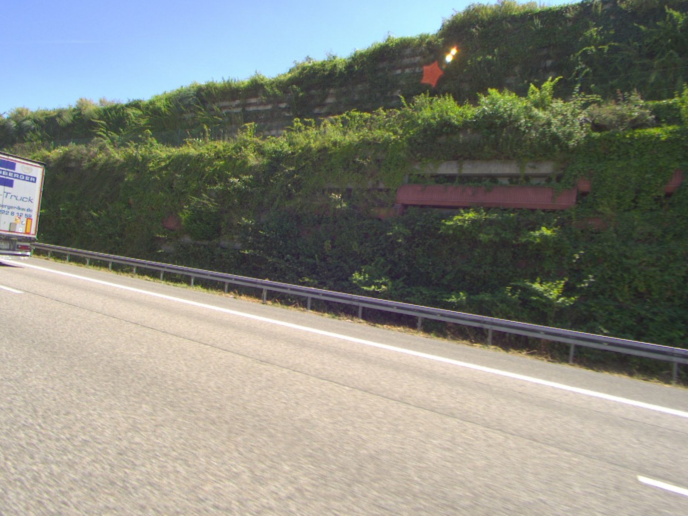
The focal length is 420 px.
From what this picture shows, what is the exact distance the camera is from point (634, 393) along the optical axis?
7941 millimetres

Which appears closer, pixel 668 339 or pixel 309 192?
pixel 668 339

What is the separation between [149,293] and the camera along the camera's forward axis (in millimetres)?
13738

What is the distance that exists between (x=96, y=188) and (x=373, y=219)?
65.8ft

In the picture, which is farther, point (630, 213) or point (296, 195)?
point (296, 195)

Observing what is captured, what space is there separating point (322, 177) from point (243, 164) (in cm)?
506

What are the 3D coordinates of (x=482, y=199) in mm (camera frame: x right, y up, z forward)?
(4969, 2012, 15693)

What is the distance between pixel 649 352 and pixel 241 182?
57.0ft

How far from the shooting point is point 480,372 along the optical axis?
26.2 feet

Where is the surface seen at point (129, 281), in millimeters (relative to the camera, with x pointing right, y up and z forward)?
(-8622, -906, 16583)

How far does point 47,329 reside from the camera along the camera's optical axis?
6.38 meters

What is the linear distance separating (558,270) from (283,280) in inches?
399

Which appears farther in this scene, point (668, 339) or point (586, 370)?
point (668, 339)

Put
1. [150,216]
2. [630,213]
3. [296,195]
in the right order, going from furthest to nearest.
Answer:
[150,216] → [296,195] → [630,213]

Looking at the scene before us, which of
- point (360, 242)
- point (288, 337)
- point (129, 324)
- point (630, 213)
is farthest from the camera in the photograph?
point (360, 242)

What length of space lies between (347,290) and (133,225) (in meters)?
15.0

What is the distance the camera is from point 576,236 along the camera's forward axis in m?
13.7

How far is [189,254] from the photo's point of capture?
70.5ft

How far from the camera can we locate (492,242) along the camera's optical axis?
48.6 ft

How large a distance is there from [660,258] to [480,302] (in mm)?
5051

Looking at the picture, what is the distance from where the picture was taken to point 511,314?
43.6 feet

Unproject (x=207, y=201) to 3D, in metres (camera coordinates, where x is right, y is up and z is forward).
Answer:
(-7.02, 2.78, 21.58)

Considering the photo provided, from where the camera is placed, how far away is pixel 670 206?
1331 cm
